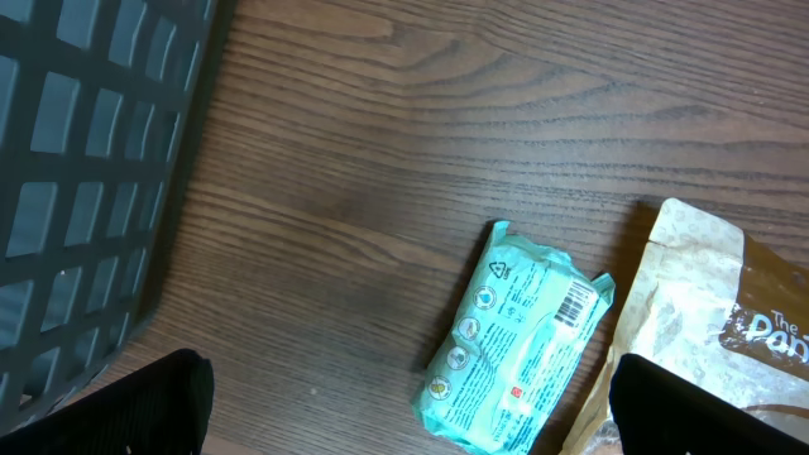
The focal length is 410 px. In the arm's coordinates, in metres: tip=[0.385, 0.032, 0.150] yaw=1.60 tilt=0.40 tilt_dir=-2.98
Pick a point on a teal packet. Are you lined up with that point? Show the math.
Teal packet: pixel (501, 368)
Going straight down, the gripper lands at: (419, 269)
Error right in the image ≈ 0.047 m
Error up in the image ≈ -0.051 m
Image right, in the arm's axes = (cos(yaw), sin(yaw)) = (cos(1.60), sin(1.60)) = (-0.029, 1.000)
Image up, in the arm's axes = (-sin(yaw), cos(yaw)) = (-1.000, -0.029)
Move = error right × image right + error up × image up = 0.047 × (-0.029, 1.000) + (-0.051) × (-1.000, -0.029) = (0.050, 0.048) m
Target = tip + move = (0.385, 0.032) + (0.050, 0.048) = (0.435, 0.080) m
Distance to move = √(0.050² + 0.048²) = 0.069 m
Lined up (within 0.02 m)? 0.069 ≥ 0.02, so no
